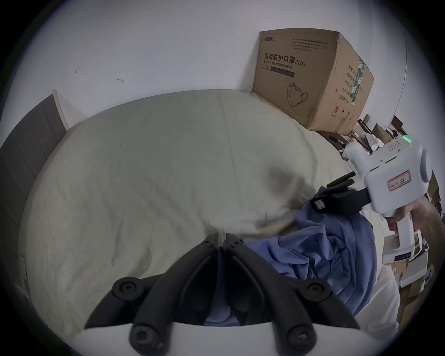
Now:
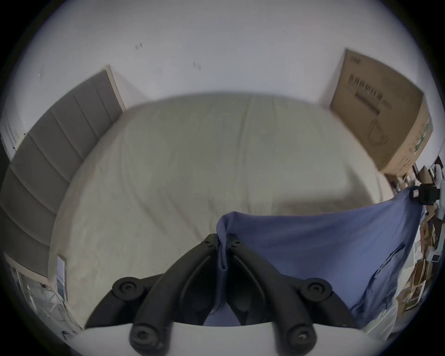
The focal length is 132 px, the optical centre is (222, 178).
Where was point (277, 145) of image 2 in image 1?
[165, 124]
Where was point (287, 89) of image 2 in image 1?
[202, 82]
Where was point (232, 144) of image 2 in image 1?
[127, 133]
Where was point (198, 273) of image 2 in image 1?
on the gripper
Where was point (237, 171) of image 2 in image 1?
[122, 150]
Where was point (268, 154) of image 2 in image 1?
[153, 132]
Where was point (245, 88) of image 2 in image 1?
[163, 90]
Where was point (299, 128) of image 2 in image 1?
[199, 108]
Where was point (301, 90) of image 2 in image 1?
[217, 80]
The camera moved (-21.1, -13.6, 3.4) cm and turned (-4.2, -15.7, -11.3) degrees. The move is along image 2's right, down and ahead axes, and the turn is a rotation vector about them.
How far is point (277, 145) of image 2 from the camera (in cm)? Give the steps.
Match in image 1: (165, 124)
Lens distortion: too large to triangulate
Estimated depth ≈ 38.3 cm
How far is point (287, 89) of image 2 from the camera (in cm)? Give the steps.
Match in image 1: (202, 82)
Lens distortion: too large to triangulate
Estimated depth ≈ 63.7 cm
